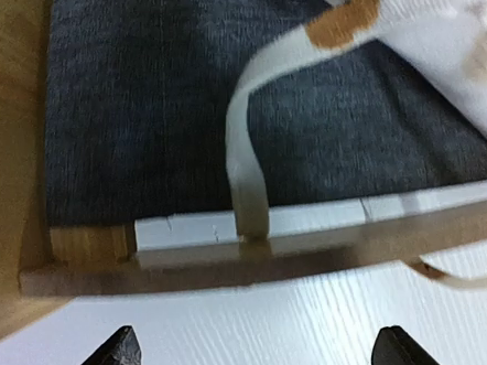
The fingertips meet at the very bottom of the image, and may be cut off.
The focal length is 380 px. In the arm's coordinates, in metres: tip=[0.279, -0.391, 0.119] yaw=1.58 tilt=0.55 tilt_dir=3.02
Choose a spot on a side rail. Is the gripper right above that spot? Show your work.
Side rail: pixel (285, 254)
Spot straight below the gripper: (247, 270)
Gap right in the image ≈ 0.009 m
Gap up in the image ≈ 0.025 m
Image right, in the arm's axes = (cos(yaw), sin(yaw)) = (cos(1.58), sin(1.58)) = (-0.009, 1.000)
Image up, in the arm's axes = (-sin(yaw), cos(yaw)) = (-1.000, -0.009)
Move = gap right × image right + gap up × image up = 0.009 × (-0.009, 1.000) + 0.025 × (-1.000, -0.009) = (-0.025, 0.009) m
New position = tip + move = (0.279, -0.391) + (-0.025, 0.009) = (0.254, -0.382) m
Length of the move = √((-0.025)² + 0.009²) = 0.027 m
Lined up (within 0.02 m)? 0.027 ≥ 0.02, so no
